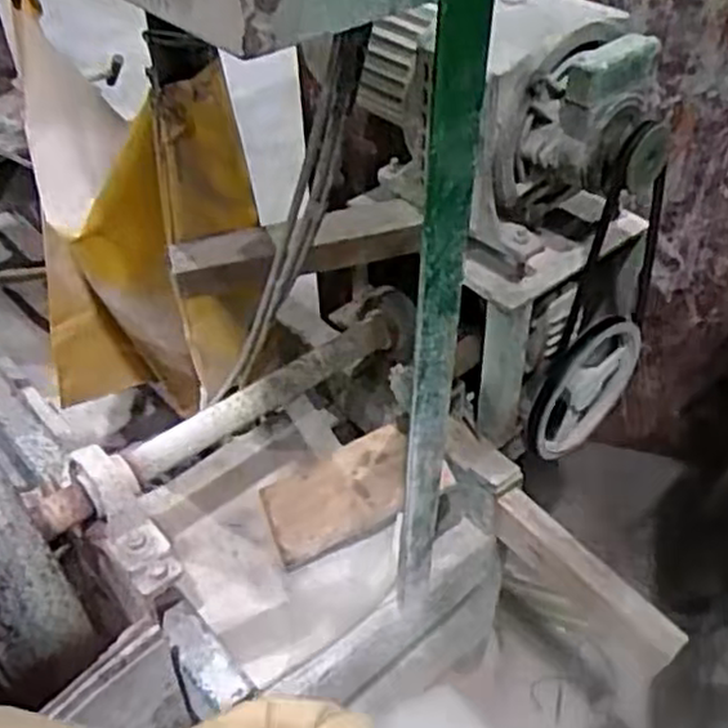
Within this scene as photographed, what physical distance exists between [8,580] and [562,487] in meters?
1.25

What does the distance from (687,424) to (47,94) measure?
1275 mm

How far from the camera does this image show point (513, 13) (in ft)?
2.89

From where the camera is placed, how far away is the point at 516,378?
1000mm

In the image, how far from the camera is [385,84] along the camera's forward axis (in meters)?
1.01

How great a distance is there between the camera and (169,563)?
0.88m

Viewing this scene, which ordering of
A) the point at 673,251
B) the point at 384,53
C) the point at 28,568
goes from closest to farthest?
the point at 28,568 → the point at 384,53 → the point at 673,251

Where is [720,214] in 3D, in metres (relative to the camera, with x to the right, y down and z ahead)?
(0.549, -0.230, 1.256)

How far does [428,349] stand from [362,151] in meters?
0.66

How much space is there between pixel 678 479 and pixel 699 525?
0.320 feet

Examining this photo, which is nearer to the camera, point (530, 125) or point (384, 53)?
point (530, 125)

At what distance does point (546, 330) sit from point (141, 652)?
0.61 m

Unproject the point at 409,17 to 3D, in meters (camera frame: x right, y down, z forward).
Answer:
(0.051, -0.389, 0.922)

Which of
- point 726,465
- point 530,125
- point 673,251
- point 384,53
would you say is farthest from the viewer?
point 726,465

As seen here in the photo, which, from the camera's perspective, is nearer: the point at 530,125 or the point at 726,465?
the point at 530,125

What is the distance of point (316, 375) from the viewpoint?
3.305ft

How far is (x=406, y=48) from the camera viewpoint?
3.135 feet

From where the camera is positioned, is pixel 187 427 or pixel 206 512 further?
pixel 206 512

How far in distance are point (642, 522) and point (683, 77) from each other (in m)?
0.88

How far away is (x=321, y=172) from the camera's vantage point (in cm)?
72.8

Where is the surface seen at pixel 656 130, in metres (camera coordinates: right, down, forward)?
(0.300, -0.239, 0.838)

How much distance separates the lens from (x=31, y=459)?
1087 millimetres

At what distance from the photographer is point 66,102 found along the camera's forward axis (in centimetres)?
122.5
